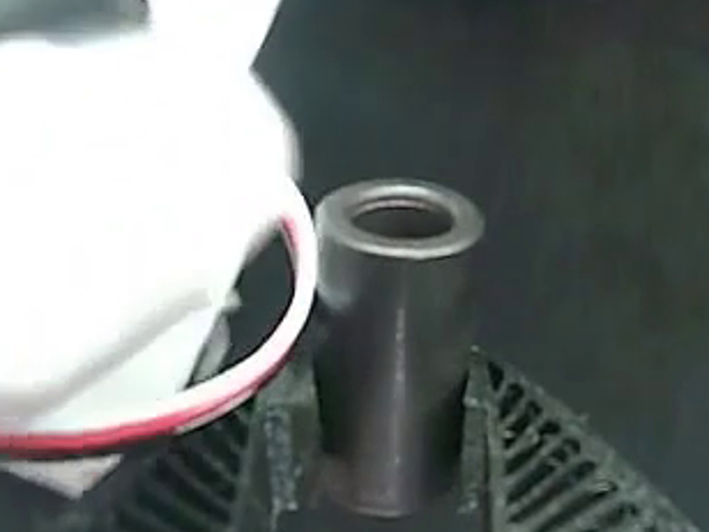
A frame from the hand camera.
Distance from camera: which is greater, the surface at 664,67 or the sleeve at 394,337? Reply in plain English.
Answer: Between the sleeve at 394,337 and the surface at 664,67, the one that lies farther from the camera is the surface at 664,67.
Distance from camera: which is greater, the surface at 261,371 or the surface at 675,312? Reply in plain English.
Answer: Between the surface at 675,312 and the surface at 261,371, the one that lies farther from the camera is the surface at 675,312.
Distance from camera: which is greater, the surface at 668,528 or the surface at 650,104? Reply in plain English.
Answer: Between the surface at 650,104 and the surface at 668,528, the one that lies farther from the camera is the surface at 650,104.
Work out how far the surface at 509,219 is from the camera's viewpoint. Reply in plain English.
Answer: The distance between the camera and the surface at 509,219 comes out to 23.8 centimeters.
